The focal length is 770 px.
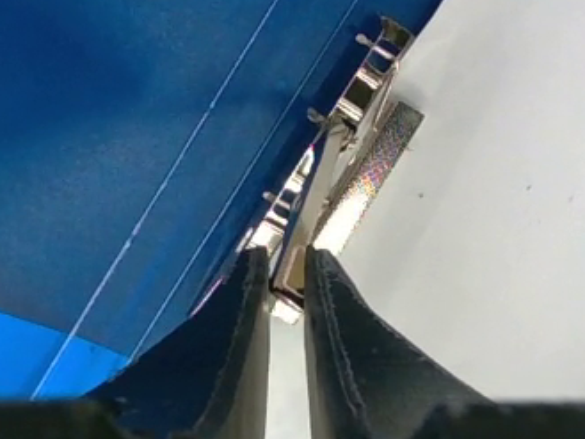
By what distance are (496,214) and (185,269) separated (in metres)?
0.094

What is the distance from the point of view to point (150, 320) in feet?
0.706

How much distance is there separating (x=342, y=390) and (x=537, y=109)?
0.538 ft

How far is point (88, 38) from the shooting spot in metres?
0.189

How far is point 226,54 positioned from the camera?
0.197 meters

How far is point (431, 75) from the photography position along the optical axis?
21.2cm

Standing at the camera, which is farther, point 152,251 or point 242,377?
point 152,251

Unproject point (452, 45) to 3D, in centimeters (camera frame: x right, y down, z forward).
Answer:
(4.4, -4.9, 21.1)

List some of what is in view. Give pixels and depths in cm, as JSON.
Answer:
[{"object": "metal clip", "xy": [365, 111], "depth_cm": 20.2}]

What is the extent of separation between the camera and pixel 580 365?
25.5 cm

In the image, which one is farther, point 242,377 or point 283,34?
point 283,34

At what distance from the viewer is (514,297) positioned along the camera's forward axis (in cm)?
24.1

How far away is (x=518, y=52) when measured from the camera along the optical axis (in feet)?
0.708

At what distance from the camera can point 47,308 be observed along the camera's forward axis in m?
0.207

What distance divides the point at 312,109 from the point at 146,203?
5.1cm

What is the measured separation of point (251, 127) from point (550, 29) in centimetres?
9.0

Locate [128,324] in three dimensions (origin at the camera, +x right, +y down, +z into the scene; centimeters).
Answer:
(-4.5, 2.9, 21.4)

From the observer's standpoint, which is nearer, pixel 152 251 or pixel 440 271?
pixel 152 251
